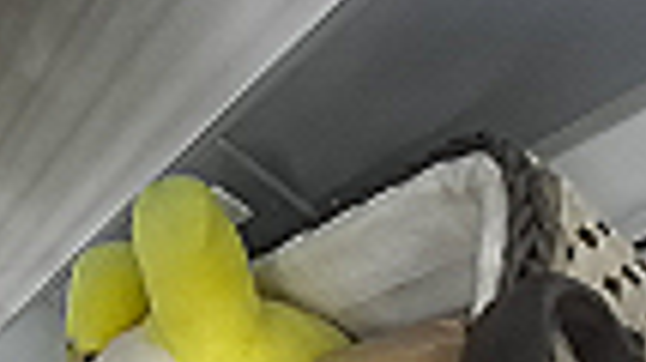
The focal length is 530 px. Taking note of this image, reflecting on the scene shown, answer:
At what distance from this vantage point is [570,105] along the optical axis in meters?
0.29

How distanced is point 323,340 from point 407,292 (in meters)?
0.05

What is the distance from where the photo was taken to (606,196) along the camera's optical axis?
0.38m

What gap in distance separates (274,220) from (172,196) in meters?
0.14

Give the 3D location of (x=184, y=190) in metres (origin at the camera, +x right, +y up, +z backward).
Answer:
(-0.062, -0.004, -0.232)

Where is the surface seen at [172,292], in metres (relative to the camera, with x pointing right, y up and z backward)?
(-0.068, -0.051, -0.230)

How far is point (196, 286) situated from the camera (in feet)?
0.75

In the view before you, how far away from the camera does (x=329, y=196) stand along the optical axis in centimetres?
34.7

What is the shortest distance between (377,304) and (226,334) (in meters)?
0.08

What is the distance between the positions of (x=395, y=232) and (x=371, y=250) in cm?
1.6

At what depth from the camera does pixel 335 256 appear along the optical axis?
270 mm

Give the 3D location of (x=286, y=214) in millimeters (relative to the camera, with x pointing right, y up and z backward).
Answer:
(-25, -23, -361)

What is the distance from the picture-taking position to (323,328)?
26.0cm

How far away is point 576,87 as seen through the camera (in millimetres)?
285

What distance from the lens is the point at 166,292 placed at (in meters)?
0.23

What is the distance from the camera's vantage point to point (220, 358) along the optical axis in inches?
9.08

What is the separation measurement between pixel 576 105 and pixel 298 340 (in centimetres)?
18.8
